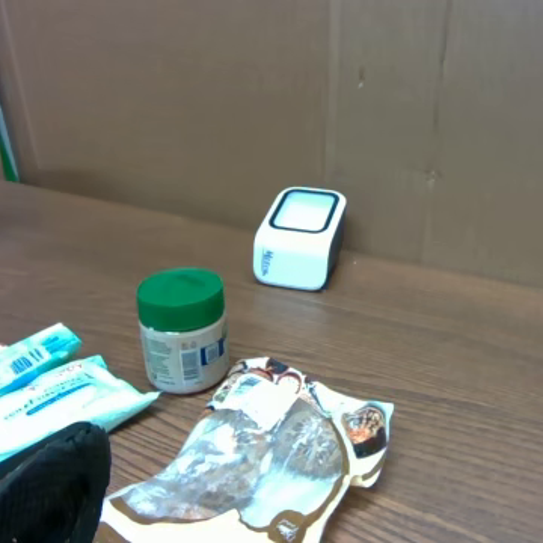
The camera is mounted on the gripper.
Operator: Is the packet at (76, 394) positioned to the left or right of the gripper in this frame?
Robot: To bring the tool in line with the packet at (76, 394), nudge it left.
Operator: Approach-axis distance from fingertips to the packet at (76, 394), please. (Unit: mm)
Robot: Along the tool axis, the packet at (76, 394) sits beyond the tool tip by 204 millimetres.
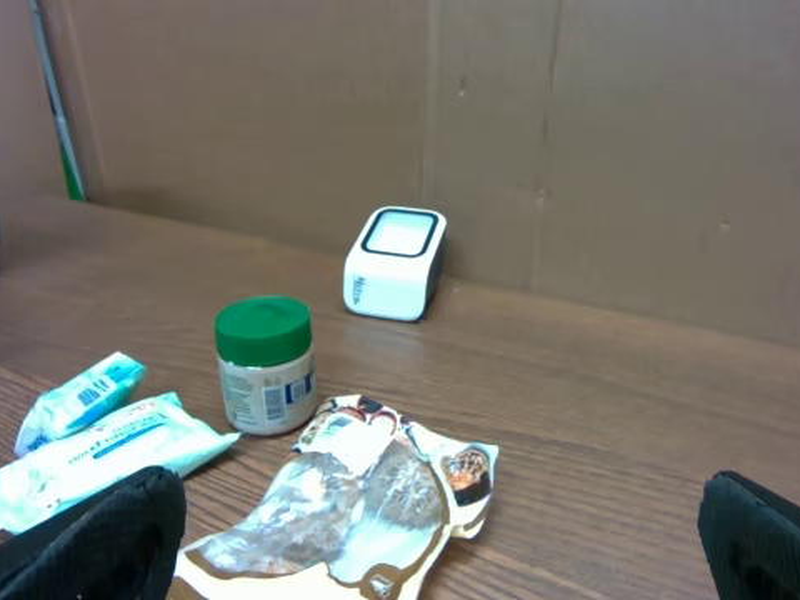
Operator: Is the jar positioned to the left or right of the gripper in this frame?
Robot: To bring the tool in line with the jar, nudge it left.
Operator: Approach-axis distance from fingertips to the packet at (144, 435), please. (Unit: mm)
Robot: Along the tool axis, the packet at (144, 435) sits beyond the tool tip by 203 millimetres.
